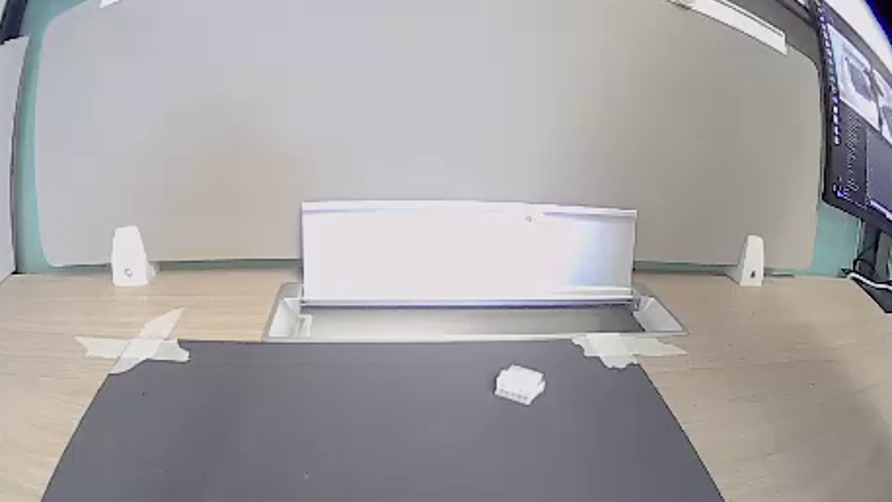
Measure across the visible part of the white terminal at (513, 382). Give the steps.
Actual size ≈ 3.0 cm
Endpoints: (497, 377), (542, 391)
Apparent size = sqrt((542 - 497)^2 + (391 - 377)^2) = 47 px
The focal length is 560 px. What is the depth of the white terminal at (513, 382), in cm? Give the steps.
Depth = focal length * actual size / apparent size = 560 * 3.0 / 47 = 35.7 cm
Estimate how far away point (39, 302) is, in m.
0.436
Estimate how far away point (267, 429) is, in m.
0.303
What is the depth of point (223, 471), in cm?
26.4
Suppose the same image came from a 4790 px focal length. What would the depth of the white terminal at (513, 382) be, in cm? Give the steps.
Depth = focal length * actual size / apparent size = 4790 * 3.0 / 47 = 305.7 cm
